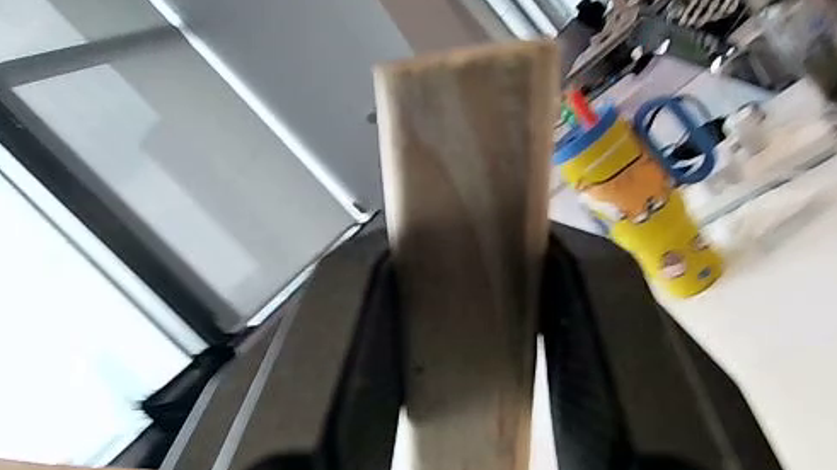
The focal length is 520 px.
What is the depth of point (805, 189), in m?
0.549
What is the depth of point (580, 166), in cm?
51.5
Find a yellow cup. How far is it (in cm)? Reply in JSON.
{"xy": [624, 186], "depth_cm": 50.9}
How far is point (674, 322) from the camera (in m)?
0.066
